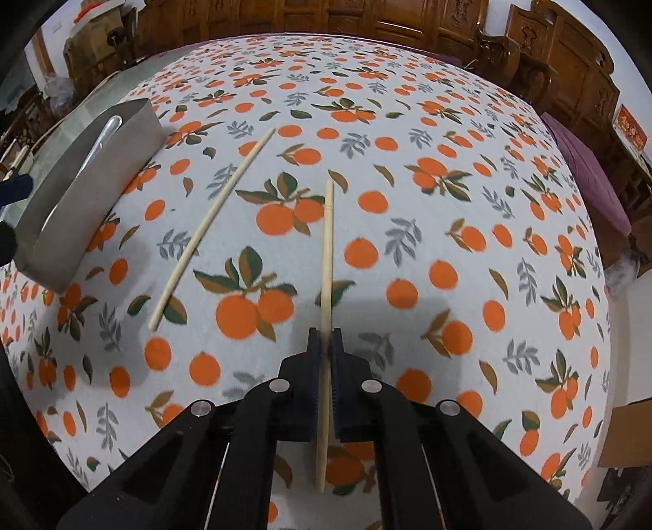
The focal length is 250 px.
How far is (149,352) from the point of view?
12.2 cm

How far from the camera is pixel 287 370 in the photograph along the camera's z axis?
9.1cm

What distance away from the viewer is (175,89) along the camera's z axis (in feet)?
0.881

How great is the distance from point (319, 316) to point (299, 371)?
1.87 inches

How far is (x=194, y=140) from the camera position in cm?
19.9

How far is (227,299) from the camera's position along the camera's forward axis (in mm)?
138

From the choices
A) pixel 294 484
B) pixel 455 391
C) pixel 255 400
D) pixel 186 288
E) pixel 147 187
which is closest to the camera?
pixel 255 400

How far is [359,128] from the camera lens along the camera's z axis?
0.204 m

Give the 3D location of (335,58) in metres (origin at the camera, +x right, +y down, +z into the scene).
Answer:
(0.017, -0.353, 0.297)

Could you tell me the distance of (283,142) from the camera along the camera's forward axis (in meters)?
0.193

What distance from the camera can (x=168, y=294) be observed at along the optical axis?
136 millimetres

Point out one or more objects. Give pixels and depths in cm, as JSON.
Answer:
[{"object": "pale chopstick", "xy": [327, 261], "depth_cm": 14.8}, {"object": "tablecloth", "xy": [448, 171], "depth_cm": 18.6}]

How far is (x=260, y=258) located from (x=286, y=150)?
10.2cm

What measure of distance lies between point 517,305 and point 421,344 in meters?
0.085

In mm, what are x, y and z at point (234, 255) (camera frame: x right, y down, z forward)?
(-56, -12, 149)

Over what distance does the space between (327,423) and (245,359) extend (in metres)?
0.055

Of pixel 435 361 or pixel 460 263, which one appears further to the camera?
pixel 460 263

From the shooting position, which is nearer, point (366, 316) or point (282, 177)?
point (366, 316)
